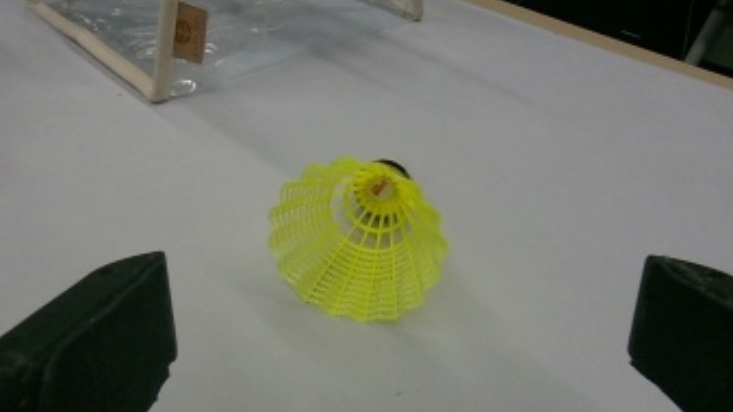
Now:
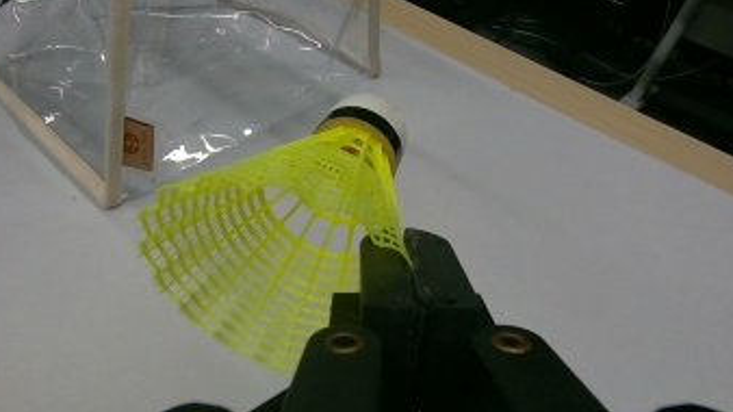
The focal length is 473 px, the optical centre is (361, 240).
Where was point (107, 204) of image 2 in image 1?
[153, 99]
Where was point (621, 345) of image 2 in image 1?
[703, 226]
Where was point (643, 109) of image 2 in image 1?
hidden
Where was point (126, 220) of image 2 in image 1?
[173, 113]
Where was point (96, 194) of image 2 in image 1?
[143, 89]
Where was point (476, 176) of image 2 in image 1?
[526, 92]
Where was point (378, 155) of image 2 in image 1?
moved
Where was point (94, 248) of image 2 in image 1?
[139, 131]
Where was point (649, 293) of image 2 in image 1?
[725, 186]
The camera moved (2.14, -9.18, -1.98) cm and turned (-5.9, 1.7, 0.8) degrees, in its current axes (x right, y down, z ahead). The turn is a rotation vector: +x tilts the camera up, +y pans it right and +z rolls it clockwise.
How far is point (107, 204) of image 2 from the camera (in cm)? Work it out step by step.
In image 1: (153, 99)
Lens distortion: small
Without the rotation = (153, 99) rotated by (5.9, -1.7, -0.8) degrees = (125, 45)
Disparity in y = 45 − 204 = -159 px
Pixels from centre = 45 − 240 = -195 px
Depth = (focal length × move down − pixels from centre × move ahead) ÷ disparity = (473 × (-9.18) − (-195) × (-1.98)) ÷ (-159) = (-4342.14 − 386.1) ÷ (-159) = -4728.24 ÷ (-159) = 29.7 cm
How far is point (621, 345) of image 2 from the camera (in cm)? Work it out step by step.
In image 1: (703, 226)
Lens distortion: small
Without the rotation = (703, 226) rotated by (5.9, -1.7, -0.8) degrees = (684, 173)
Disparity in y = 173 − 345 = -172 px
Pixels from centre = 173 − 240 = -67 px
Depth = (focal length × move down − pixels from centre × move ahead) ÷ disparity = (473 × (-9.18) − (-67) × (-1.98)) ÷ (-172) = (-4342.14 − 132.66) ÷ (-172) = -4474.8 ÷ (-172) = 26.0 cm
